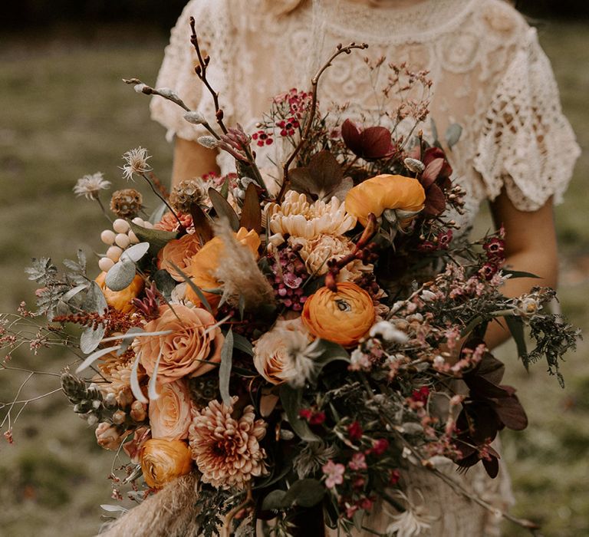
Input: Figure out whether the lace top at pixel column 462, row 88 or the feathery dried plume at pixel column 241, row 273 is nearer the camera.
Output: Between the feathery dried plume at pixel column 241, row 273 and the lace top at pixel column 462, row 88, the one that comes first in depth is the feathery dried plume.
Input: How much distance separates the camera from the crochet sleeve at pixel column 527, row 133?
Output: The range from the camera to the crochet sleeve at pixel column 527, row 133 is 49.4 inches.
Input: How far into the scene is the cream chrysanthemum at pixel column 228, row 445, counting from the camera?
Output: The cream chrysanthemum at pixel column 228, row 445 has a depth from the camera of 35.9 inches.
Input: Tell me which of point column 541, row 101 and point column 347, row 380 is more distant from the lens.
Output: Of point column 541, row 101 and point column 347, row 380, the one farther from the camera is point column 541, row 101.
Input: Roughly how far is point column 347, row 380 from the crochet sleeve at pixel column 527, row 133 in the actual scene?
Output: Going straight from point column 347, row 380 to the crochet sleeve at pixel column 527, row 133 covers 18.8 inches.
Input: So how far away from us is point column 294, row 229 in this picture?
Output: In camera coordinates, point column 294, row 229 has a depth of 37.1 inches.
